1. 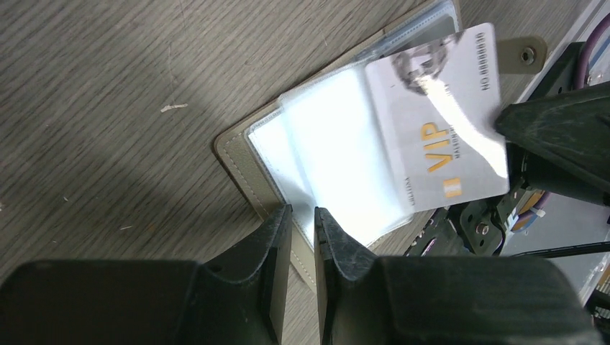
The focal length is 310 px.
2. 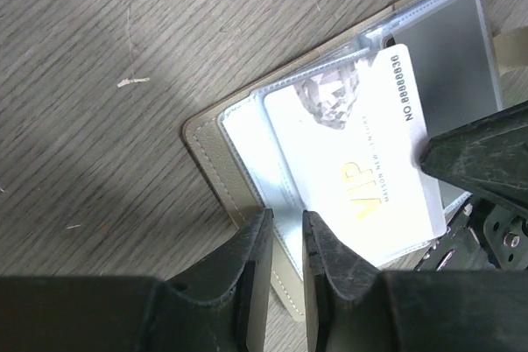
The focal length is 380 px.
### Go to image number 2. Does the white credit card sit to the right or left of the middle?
right

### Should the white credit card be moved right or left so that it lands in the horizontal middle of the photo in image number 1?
left

